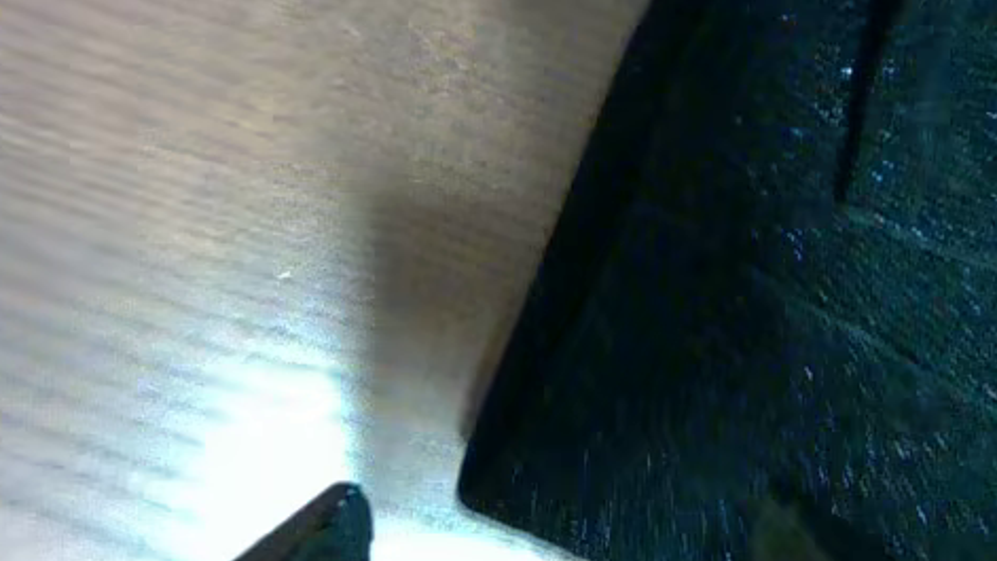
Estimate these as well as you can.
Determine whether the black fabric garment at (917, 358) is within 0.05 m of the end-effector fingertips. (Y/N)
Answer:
N
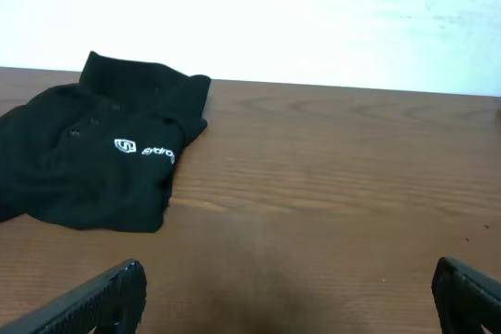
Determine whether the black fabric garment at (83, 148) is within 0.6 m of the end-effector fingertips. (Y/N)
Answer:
Y
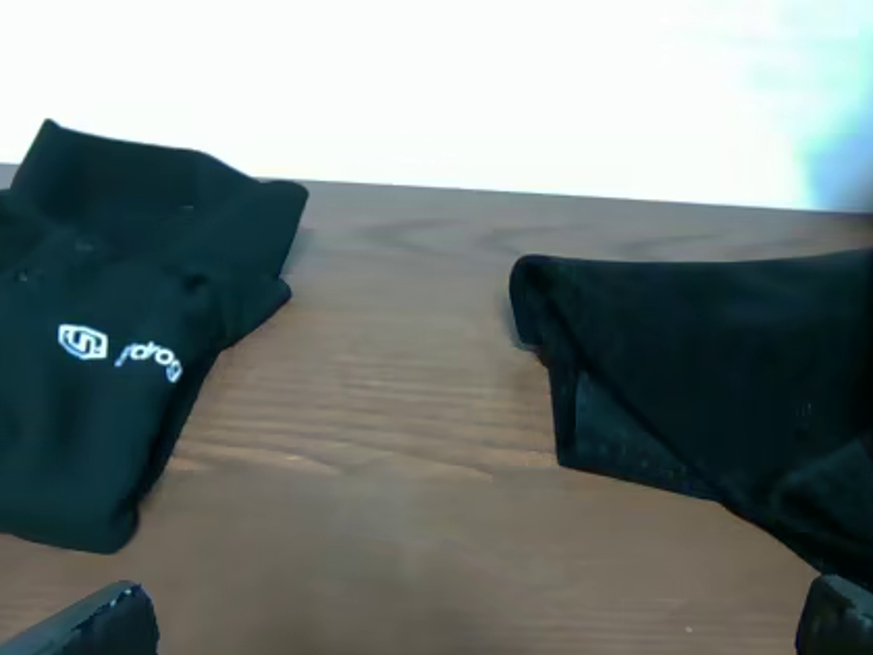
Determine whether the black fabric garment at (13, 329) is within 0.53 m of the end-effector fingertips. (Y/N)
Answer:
Y
